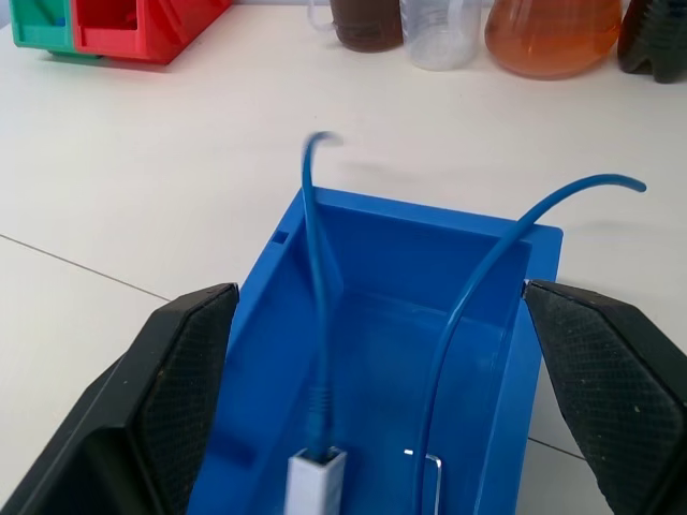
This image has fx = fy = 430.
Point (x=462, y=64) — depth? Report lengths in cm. roughly 37.1 cm
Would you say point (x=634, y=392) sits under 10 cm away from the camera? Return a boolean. true
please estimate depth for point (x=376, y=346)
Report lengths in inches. roughly 8.6 in
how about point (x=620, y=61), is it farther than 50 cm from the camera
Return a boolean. false
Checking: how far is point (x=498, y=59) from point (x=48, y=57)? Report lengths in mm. roughly 572 mm
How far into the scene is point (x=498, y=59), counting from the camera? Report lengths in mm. roughly 356 mm
